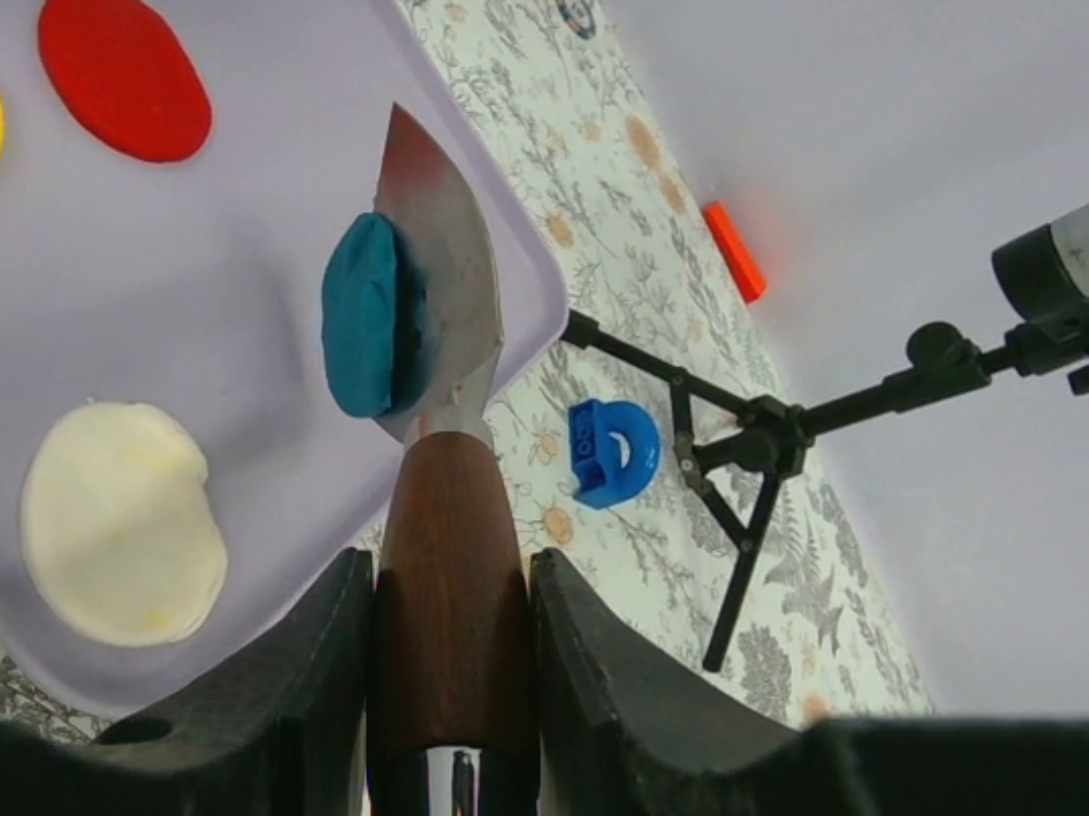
Along the camera's viewing axis, the wooden handle is 12.0 centimetres out.
From the image, the width of the dumpling wrapper located at (116, 521) is estimated at 5.2 centimetres.
The dumpling wrapper located at (116, 521) sits 23.7 centimetres from the camera.
The real-world distance between the wooden handle located at (456, 638) and the dumpling wrapper located at (116, 521) is approximately 14.9 centimetres.
